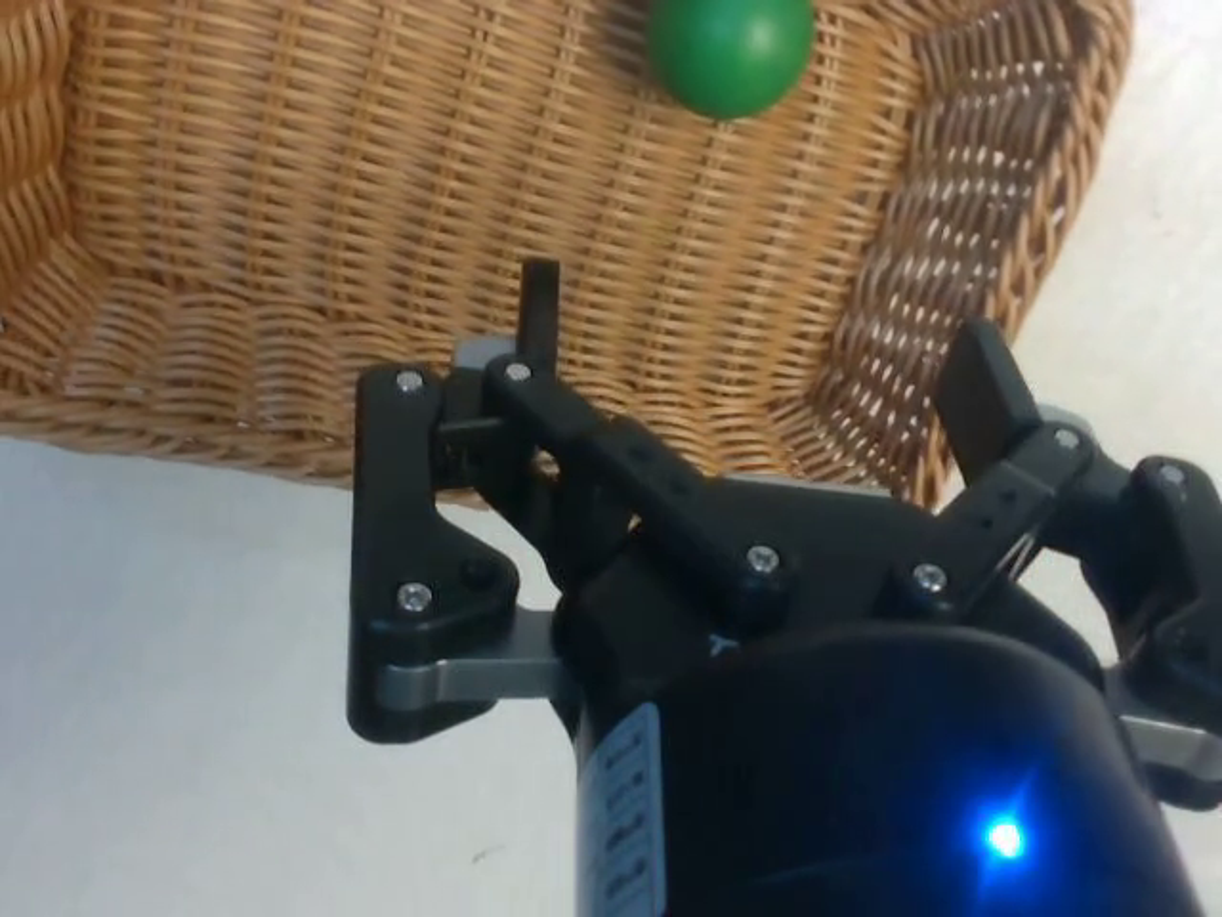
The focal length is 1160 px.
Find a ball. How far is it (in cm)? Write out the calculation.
Location: (730, 52)
Endpoints: (650, 60), (808, 60)
Size in pixels = 808 - 650 = 158 px
Real size: about 4.2 cm
Depth = focal length * real size / size in pixels = 1160 * 4.2 / 158 = 30.8 cm
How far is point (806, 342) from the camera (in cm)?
38.7
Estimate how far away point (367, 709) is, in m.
0.15
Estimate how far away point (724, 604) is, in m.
0.14
